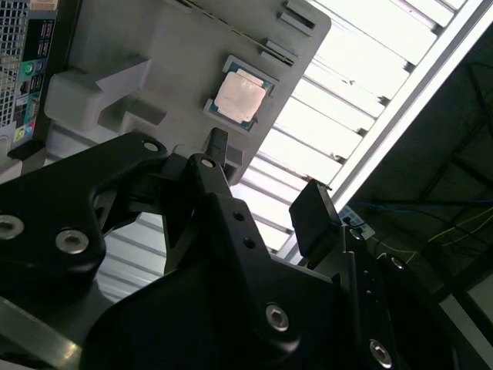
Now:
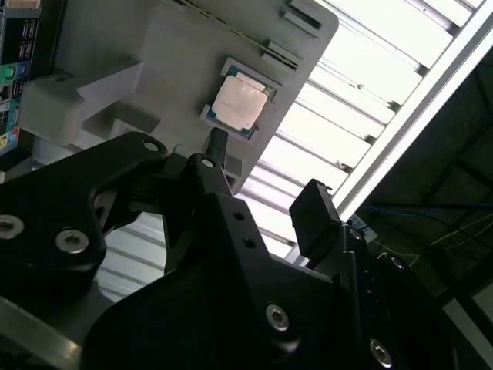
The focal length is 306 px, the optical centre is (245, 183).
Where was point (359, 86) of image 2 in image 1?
[351, 82]
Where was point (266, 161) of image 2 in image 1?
[264, 152]
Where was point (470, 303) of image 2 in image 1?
[467, 299]
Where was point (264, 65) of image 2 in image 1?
[262, 62]
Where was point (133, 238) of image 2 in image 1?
[139, 226]
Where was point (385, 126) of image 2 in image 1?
[376, 119]
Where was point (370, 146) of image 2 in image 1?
[362, 138]
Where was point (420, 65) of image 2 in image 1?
[407, 63]
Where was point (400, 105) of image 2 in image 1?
[390, 100]
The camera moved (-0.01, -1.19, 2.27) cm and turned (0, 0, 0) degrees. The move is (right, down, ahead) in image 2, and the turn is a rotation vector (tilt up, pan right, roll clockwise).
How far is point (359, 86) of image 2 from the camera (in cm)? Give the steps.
Match in image 1: (351, 82)
Lens distortion: small
Corrected for the turn = (351, 82) rotated by (0, 0, 0) degrees = (351, 82)
Parallax in x = 351 − 359 = -8 px, too small to triangulate
Estimated depth ≈ 30.0 cm
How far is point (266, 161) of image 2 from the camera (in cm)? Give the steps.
Match in image 1: (264, 152)
Lens distortion: small
Corrected for the turn = (264, 152) rotated by (0, 0, 0) degrees = (264, 152)
Parallax in y = 152 − 161 = -9 px, too small to triangulate
Estimated depth ≈ 33.7 cm
